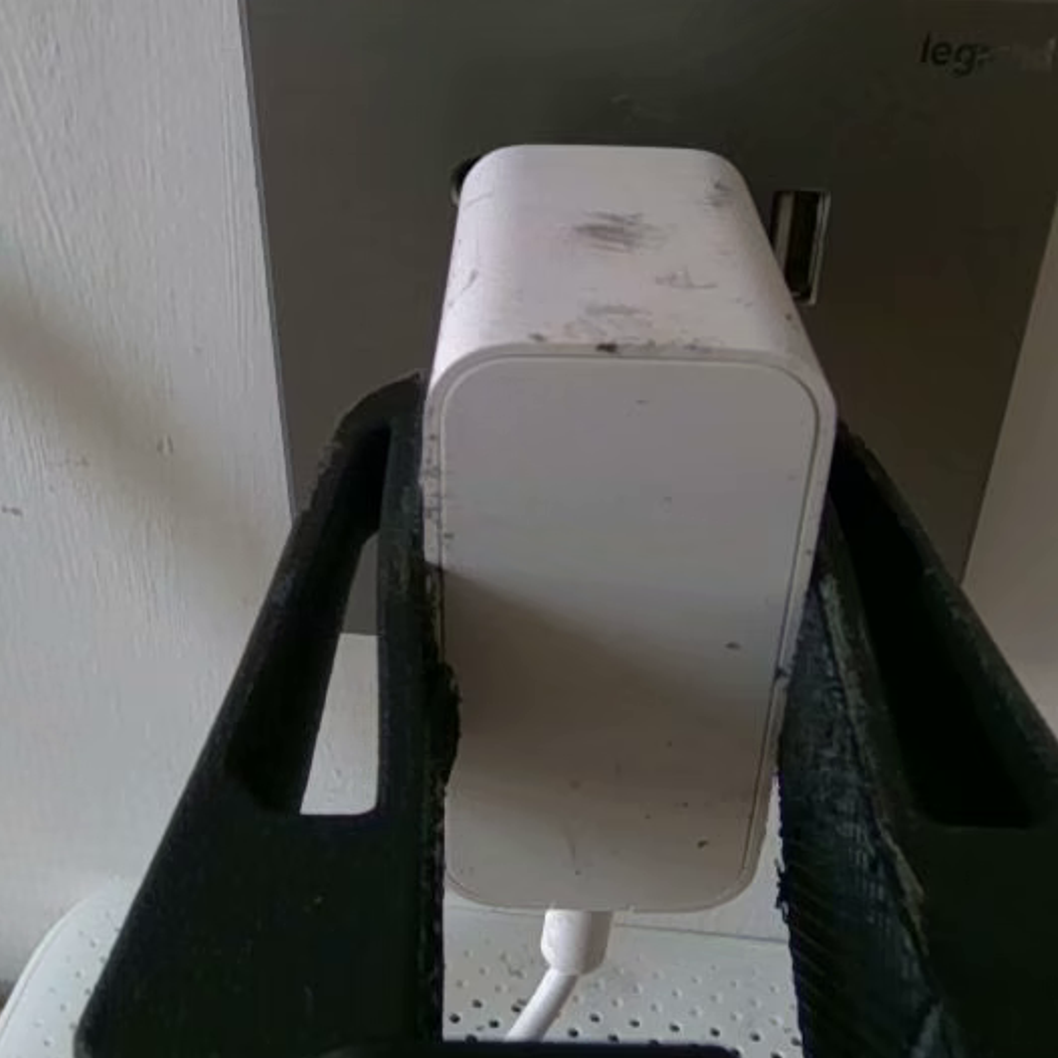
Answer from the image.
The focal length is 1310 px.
Question: From the camera's view, to reach the wall socket, which way must the adapter travel horizontally? Format: JSON
Answer: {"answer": "right"}

Question: The wall socket is the goal: which vertical direction on screen gets the adapter there? Format: JSON
Answer: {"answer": "up"}

Question: Do you think the adapter is narrow enough for the gripper fingers if they open to 0.5 inches? Format: JSON
Answer: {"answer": false}

